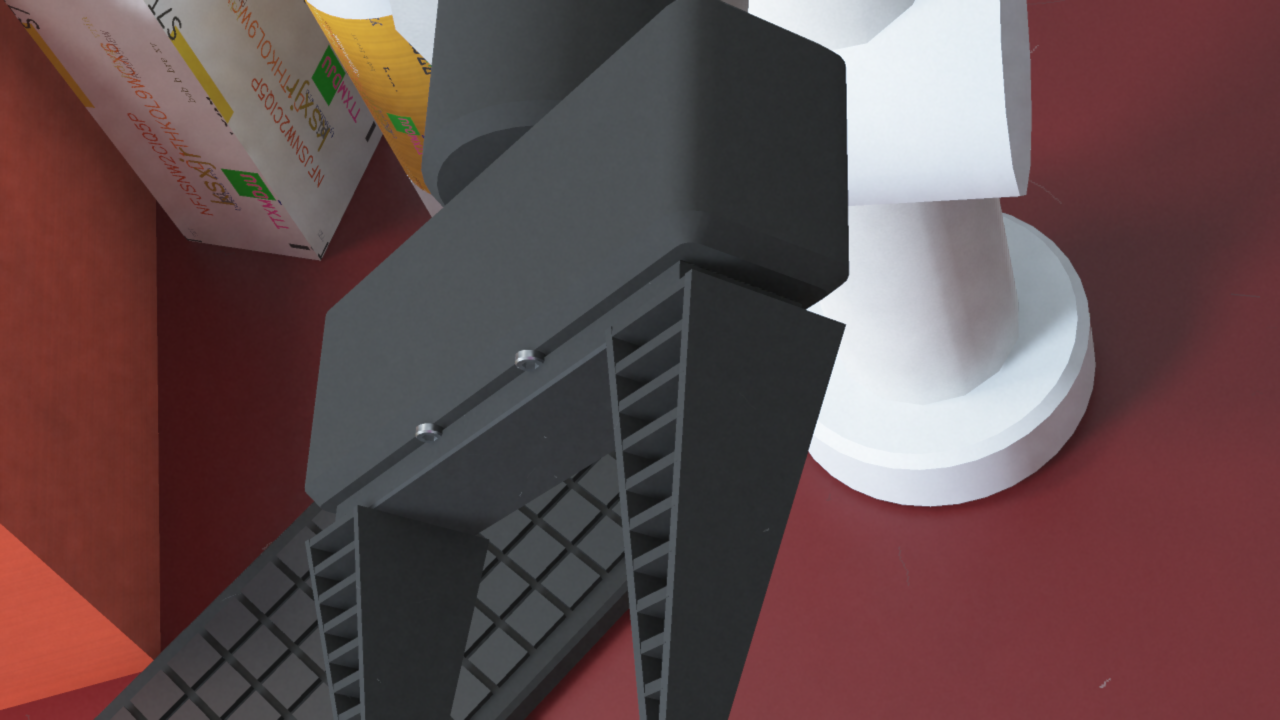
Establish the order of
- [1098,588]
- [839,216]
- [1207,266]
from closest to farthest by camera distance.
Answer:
[839,216] → [1098,588] → [1207,266]

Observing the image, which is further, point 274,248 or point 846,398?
point 274,248

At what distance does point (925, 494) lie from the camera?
70.2 centimetres

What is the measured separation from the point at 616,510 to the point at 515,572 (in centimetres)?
4.4

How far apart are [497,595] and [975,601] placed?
0.173m

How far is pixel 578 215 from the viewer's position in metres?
0.298

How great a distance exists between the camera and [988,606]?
0.687 m

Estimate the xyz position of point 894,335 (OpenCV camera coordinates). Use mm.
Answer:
(86, -8, 662)

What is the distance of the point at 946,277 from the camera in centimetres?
63.8

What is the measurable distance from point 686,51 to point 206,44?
0.511 metres

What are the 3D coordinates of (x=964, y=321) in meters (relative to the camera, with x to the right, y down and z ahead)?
(0.109, -0.013, 0.662)

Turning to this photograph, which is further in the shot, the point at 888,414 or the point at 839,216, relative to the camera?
the point at 888,414

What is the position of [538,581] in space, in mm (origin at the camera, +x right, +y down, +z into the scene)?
(-37, 81, 723)

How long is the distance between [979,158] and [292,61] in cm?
35.6

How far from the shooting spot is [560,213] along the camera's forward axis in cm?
30.3

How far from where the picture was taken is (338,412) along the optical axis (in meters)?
0.361

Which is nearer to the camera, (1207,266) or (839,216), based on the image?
(839,216)

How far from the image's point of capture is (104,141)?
2.824 ft

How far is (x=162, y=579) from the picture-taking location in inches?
30.97

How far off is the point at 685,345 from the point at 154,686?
52.4cm

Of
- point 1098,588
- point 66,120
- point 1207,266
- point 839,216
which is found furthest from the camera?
point 66,120

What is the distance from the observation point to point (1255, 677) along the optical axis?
64.8 centimetres

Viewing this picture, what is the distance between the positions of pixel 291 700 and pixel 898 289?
0.271 metres
